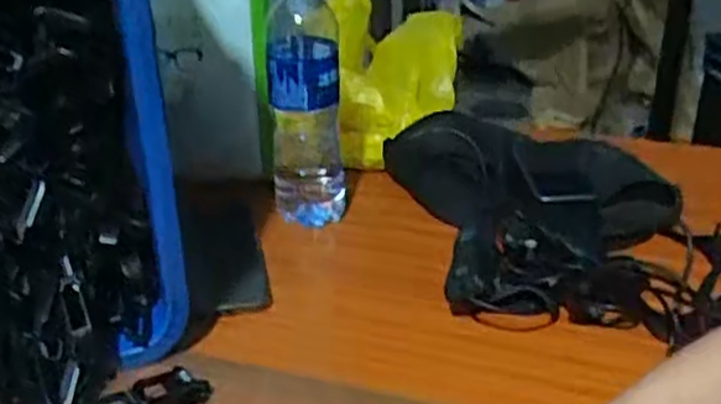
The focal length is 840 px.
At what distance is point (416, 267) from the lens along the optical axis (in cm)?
73.7

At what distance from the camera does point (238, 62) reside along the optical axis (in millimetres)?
810

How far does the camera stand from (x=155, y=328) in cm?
59.7

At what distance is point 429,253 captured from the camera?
754 millimetres

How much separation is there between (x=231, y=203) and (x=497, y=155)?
0.272m

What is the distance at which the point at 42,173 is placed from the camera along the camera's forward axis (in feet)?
1.929

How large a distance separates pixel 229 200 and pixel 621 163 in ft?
1.311

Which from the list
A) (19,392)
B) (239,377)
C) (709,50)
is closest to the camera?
(19,392)

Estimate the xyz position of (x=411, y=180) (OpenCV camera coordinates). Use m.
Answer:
(0.050, -0.021, 0.836)

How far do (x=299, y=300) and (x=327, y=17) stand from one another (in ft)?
0.806

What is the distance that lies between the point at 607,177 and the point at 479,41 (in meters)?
1.828

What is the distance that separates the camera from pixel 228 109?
0.839 meters

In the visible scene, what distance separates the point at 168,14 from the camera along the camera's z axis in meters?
0.800

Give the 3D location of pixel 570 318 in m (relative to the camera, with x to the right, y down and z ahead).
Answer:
(0.163, 0.090, 0.656)

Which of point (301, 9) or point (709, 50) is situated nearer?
point (301, 9)

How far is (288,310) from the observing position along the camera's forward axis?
668mm

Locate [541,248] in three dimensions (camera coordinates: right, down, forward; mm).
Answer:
(133, 35, 624)

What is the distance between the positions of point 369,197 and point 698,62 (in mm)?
1216

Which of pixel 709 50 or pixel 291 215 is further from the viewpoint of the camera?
pixel 709 50

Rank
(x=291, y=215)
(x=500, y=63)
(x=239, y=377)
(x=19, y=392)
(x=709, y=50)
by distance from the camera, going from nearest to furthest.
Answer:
(x=19, y=392), (x=239, y=377), (x=291, y=215), (x=709, y=50), (x=500, y=63)

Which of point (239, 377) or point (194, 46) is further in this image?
point (194, 46)

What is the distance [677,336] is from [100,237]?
415mm

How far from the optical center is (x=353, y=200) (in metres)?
0.845
